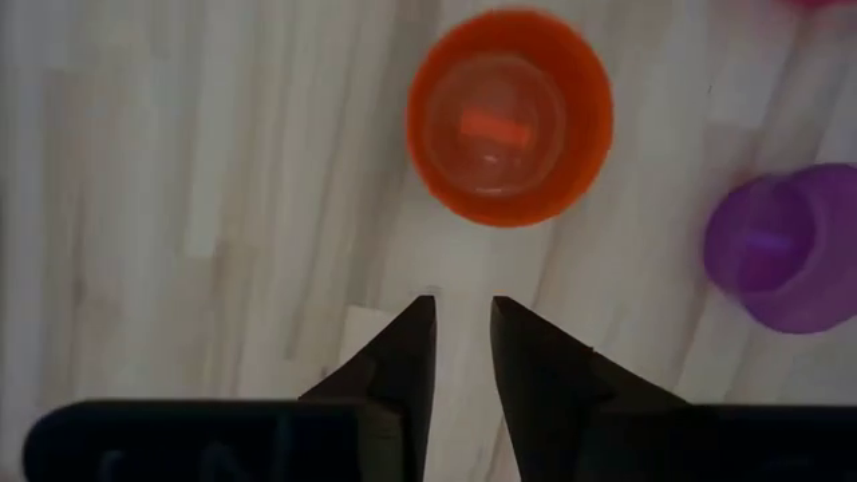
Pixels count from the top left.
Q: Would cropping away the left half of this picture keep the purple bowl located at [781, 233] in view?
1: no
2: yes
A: 2
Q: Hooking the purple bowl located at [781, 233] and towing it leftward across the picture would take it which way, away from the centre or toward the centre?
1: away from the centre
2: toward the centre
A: 2
